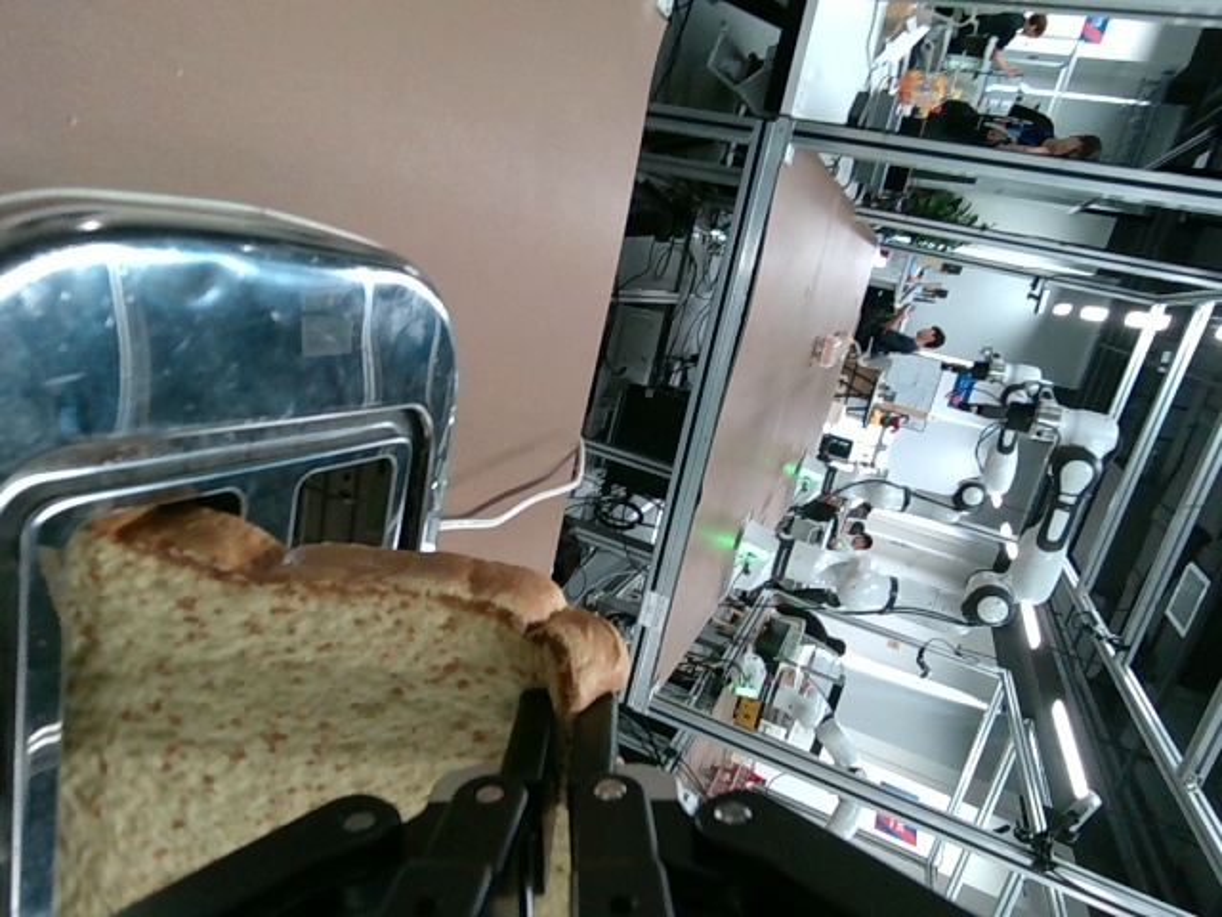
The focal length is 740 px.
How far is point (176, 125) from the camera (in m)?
0.30
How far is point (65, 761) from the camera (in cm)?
14.1
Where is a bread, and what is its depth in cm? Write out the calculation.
Pixel: (256, 682)
Opposite edges: (67, 710), (579, 710)
Size in pixels = 579 - 67 = 512 px
True size: about 9.8 cm
Depth = focal length * true size / size in pixels = 740 * 9.8 / 512 = 14.2 cm
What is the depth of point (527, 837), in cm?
12.1
